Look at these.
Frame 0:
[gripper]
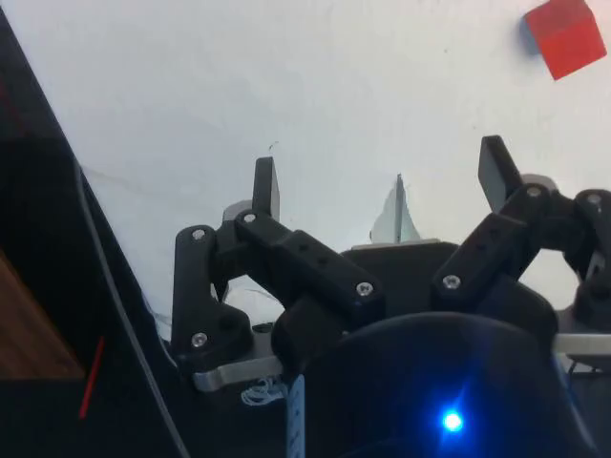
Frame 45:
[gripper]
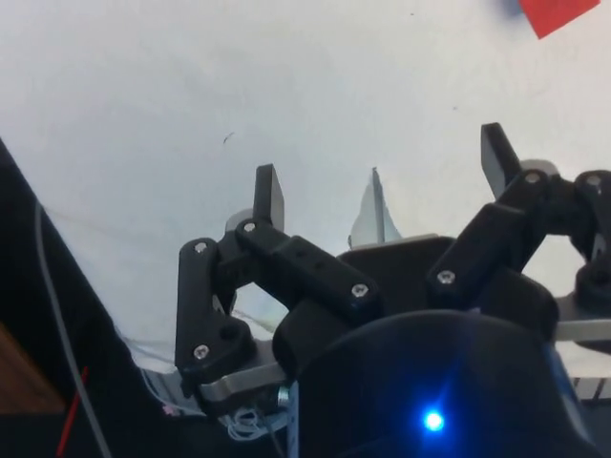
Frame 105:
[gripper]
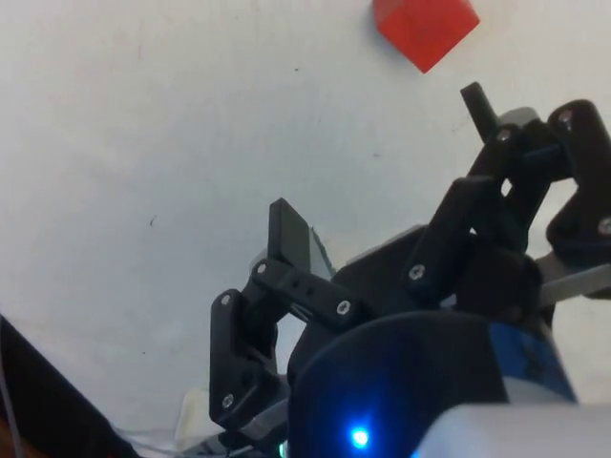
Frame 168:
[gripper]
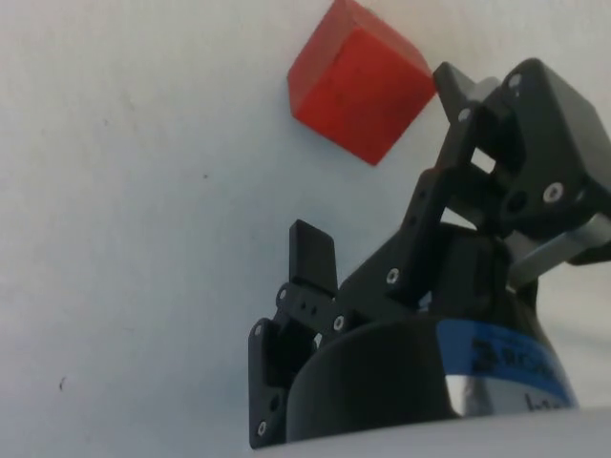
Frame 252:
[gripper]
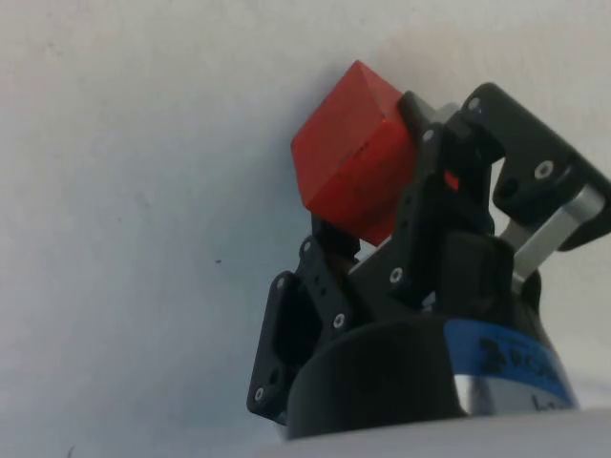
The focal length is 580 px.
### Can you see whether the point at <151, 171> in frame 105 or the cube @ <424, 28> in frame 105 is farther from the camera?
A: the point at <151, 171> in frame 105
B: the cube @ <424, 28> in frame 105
A

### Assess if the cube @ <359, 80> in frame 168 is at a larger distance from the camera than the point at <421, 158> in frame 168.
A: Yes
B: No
B

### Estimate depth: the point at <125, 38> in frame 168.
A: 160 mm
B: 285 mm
B

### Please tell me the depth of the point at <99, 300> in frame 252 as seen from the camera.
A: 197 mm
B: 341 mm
B

